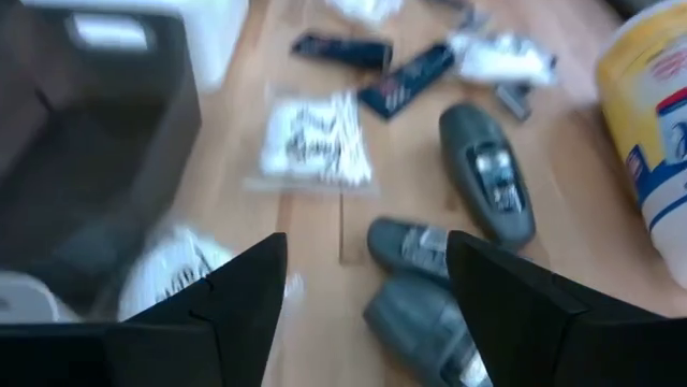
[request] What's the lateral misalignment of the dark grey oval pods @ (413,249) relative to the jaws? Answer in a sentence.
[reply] Lining my fingers up with the dark grey oval pods @ (413,249) takes a sideways move of 32 mm right.
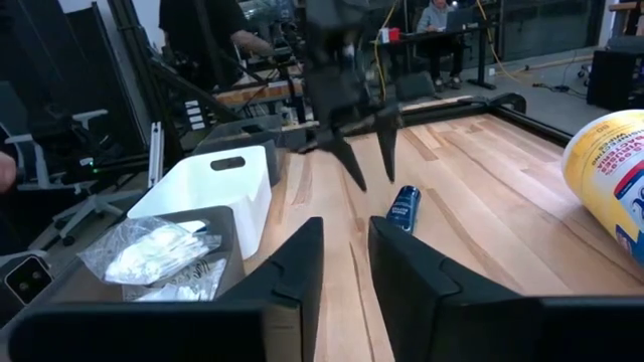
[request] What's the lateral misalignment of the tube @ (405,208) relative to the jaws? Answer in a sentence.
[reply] Lining my fingers up with the tube @ (405,208) takes a sideways move of 88 mm right.
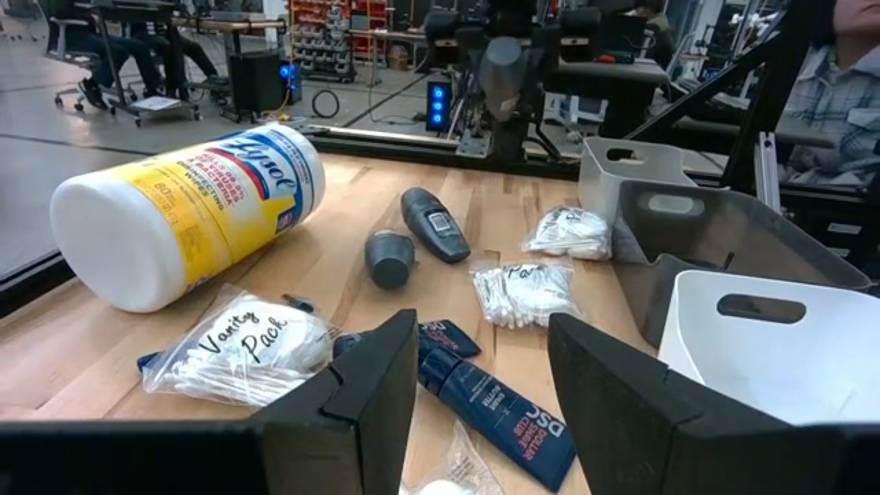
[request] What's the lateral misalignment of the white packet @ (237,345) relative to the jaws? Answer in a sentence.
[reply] Lining my fingers up with the white packet @ (237,345) takes a sideways move of 138 mm left.
